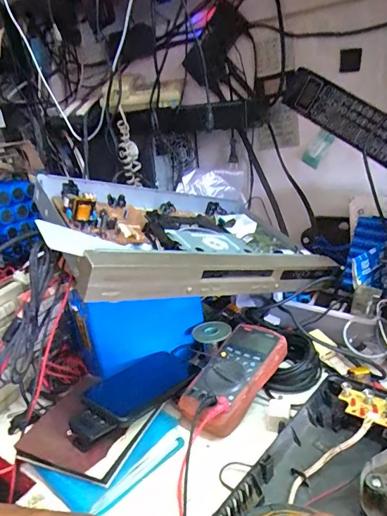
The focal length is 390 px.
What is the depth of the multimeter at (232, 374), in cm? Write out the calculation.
Endpoints: (273, 331), (203, 432)
Physical span ≈ 16.9 cm
Span in the image = √((273 − 203)² + (432 − 331)²) = 123 px
Depth = focal length × physical span / span in the image = 390 × 16.9 / 123 = 53.6 cm
